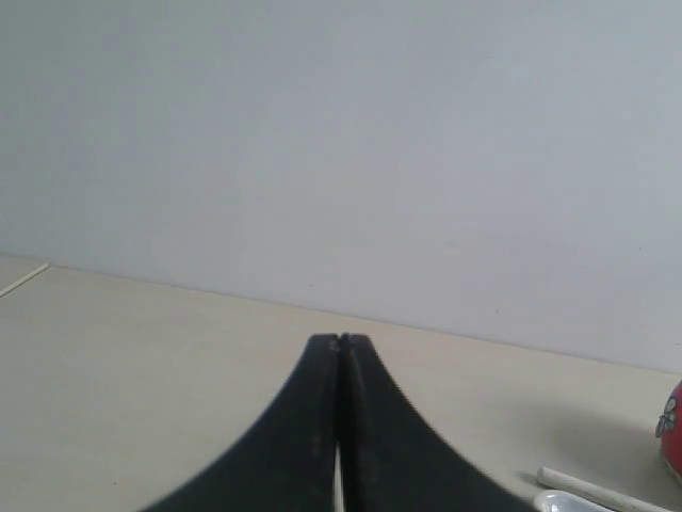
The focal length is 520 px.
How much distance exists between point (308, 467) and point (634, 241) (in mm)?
718

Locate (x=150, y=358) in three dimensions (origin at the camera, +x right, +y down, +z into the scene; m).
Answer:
(-0.199, 0.134, 0.560)

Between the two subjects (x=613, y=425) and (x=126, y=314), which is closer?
(x=613, y=425)

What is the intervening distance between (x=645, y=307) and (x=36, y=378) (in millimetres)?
726

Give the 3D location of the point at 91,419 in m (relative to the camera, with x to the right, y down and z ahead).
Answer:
(-0.214, 0.161, 0.458)

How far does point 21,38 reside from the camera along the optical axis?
0.624 meters

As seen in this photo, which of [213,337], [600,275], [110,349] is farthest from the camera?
[600,275]

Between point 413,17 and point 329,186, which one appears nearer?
point 413,17

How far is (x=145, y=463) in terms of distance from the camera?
1.376 ft

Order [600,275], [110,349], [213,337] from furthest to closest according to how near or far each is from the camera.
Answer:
[600,275], [213,337], [110,349]

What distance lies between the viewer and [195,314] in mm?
672

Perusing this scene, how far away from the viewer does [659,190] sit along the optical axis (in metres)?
0.650

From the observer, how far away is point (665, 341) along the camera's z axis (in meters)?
0.724

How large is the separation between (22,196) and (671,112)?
2.663ft

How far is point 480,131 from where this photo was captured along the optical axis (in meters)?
0.635

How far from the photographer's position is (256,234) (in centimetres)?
69.8

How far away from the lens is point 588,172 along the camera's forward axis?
25.46 inches

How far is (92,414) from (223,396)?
0.116 m

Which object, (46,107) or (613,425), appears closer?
(613,425)

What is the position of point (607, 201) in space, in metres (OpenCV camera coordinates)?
(0.335, -0.039, 0.659)

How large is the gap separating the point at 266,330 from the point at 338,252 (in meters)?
0.138

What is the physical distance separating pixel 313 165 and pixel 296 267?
143 millimetres

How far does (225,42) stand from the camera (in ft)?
2.012
